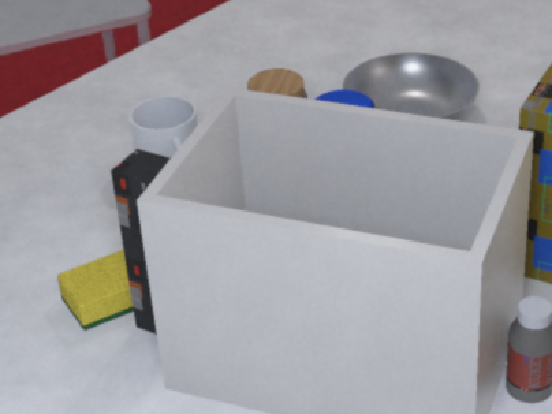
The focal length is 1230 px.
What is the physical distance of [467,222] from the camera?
1175 mm

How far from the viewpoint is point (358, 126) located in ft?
3.801

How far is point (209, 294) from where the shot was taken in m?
1.087

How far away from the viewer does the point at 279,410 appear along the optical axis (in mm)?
1140

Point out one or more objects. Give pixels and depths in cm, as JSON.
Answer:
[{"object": "sponge", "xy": [97, 290], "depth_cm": 125.8}, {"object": "bowl", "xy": [416, 85], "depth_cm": 159.2}, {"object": "bottle", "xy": [532, 351], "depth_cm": 110.0}]

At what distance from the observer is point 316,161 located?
1201mm

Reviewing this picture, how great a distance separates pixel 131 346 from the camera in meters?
1.235

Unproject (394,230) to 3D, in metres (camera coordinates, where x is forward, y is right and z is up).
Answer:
(1.214, 0.117, -0.023)

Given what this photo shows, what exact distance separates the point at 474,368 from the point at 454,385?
0.030m

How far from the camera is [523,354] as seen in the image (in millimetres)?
1105

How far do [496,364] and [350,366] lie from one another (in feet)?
0.474

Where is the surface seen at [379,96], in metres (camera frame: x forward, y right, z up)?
(1.582, 0.133, 0.143)

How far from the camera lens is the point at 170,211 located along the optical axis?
3.438 ft
